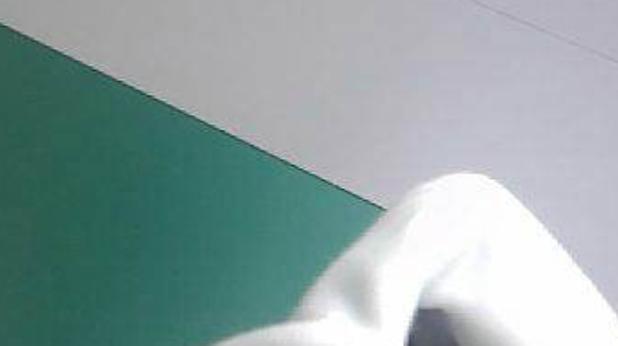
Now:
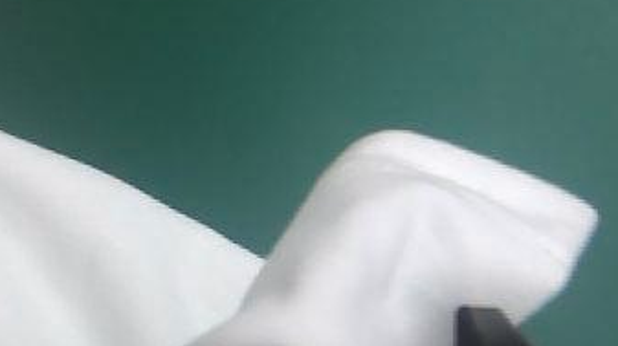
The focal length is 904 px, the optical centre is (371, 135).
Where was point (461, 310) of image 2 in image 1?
moved
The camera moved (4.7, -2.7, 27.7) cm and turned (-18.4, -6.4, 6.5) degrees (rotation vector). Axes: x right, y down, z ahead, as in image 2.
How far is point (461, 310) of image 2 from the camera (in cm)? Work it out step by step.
Same point in image 1: it moved, so can't triangulate
Estimated depth ≈ 11.7 cm
